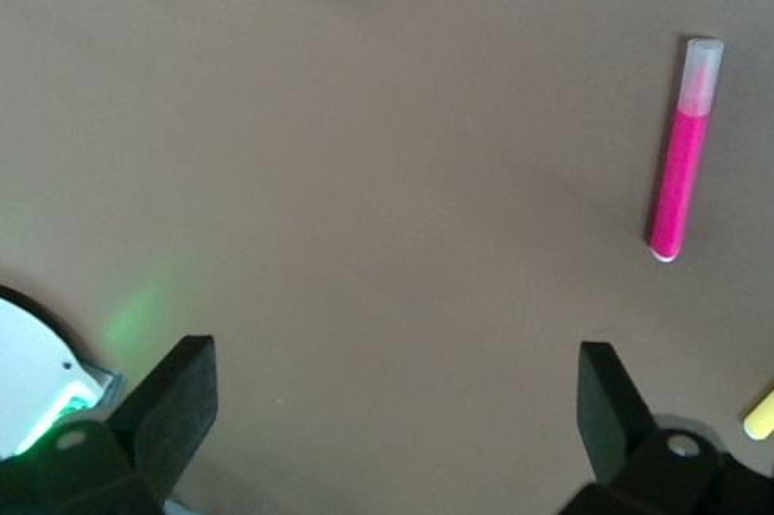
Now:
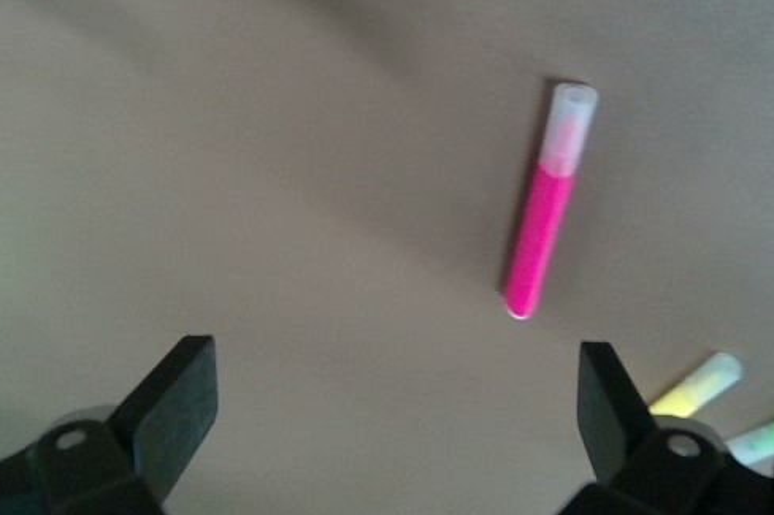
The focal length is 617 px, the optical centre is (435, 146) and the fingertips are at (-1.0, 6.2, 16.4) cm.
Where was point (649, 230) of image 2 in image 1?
out of view
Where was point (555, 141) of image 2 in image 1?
[690, 86]
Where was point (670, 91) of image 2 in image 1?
out of view
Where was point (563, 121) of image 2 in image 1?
[696, 67]
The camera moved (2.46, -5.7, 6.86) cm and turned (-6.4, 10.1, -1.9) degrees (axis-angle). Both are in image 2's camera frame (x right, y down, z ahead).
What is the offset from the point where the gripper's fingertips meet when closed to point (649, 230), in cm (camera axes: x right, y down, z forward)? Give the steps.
Match in image 1: out of view, so can't triangulate
Depth ≈ 27.2 cm
Right of the camera = (x − centre x) × depth ÷ focal length = (649 − 435) × 27.2 ÷ 617 = 9.4 cm
Down from the camera = (y − centre y) × depth ÷ focal length = (230 − 146) × 27.2 ÷ 617 = 3.7 cm
Offset = (right, down, depth) − fingertips = (9.4, 3.7, 27.2) − (-1.0, 6.2, 16.4) = (10.4, -2.5, 10.8) cm
Would the fingertips close on that exact spot? no
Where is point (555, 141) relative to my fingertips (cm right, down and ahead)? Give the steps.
Match in image 1: (690, 86)
Lens distortion: small
Corrected for the turn = (690, 86) rotated by (6.4, -10.1, 1.9) degrees = (576, 27)
Disparity in y = 27 − 141 = -114 px
Pixels from centre = 27 − 146 = -119 px
Depth = (focal length × move down − pixels from centre × move ahead) ÷ disparity = (617 × (-5.7) − (-119) × 6.86) ÷ (-114) = (-3516.9 − (-816.34)) ÷ (-114) = -2700.56 ÷ (-114) = 23.7 cm
Right of the camera = (x − centre x) × depth ÷ focal length = (555 − 435) × 23.7 ÷ 617 = 4.6 cm
Down from the camera = (y − centre y) × depth ÷ focal length = (141 − 146) × 23.7 ÷ 617 = -0.2 cm
Offset = (right, down, depth) − fingertips = (4.6, -0.2, 23.7) − (-1.0, 6.2, 16.4) = (5.6, -6.4, 7.3) cm
Would the fingertips close on that exact spot? no
